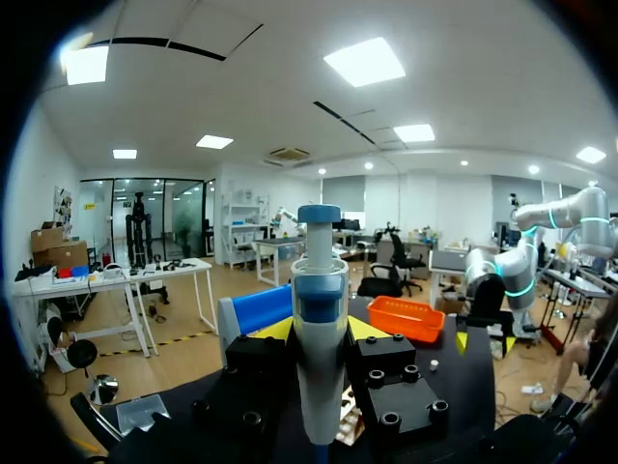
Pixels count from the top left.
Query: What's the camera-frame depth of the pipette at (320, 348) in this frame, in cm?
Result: The camera is 8.8 centimetres from the pipette at (320, 348).
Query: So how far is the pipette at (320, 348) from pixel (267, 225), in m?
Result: Roughly 5.325 metres in a straight line.
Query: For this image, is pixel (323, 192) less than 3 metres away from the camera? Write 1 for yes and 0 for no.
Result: 0
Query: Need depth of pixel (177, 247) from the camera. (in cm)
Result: Somewhere near 483.8 centimetres.
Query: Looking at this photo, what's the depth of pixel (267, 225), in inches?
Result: Approximately 205.7 inches.
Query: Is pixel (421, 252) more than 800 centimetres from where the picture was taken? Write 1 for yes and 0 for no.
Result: 0
